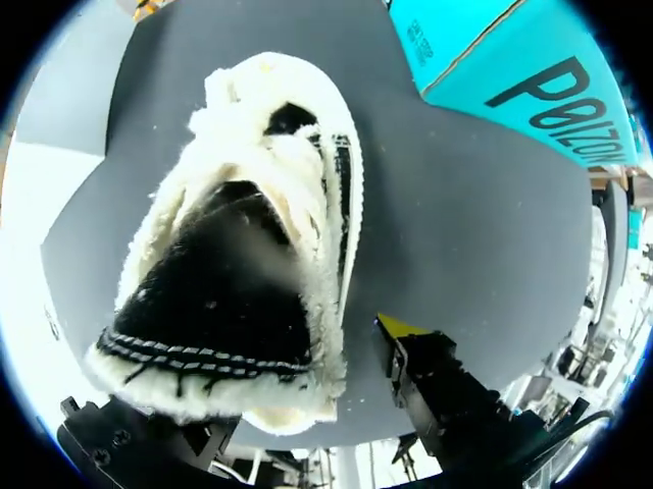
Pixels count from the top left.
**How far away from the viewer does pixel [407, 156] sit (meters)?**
0.142 meters

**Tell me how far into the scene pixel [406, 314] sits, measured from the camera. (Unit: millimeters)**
157 millimeters

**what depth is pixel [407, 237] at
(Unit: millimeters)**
150 millimeters

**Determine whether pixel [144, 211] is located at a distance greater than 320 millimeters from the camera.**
no

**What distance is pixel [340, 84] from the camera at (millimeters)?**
133 millimeters

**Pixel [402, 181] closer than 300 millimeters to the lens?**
yes

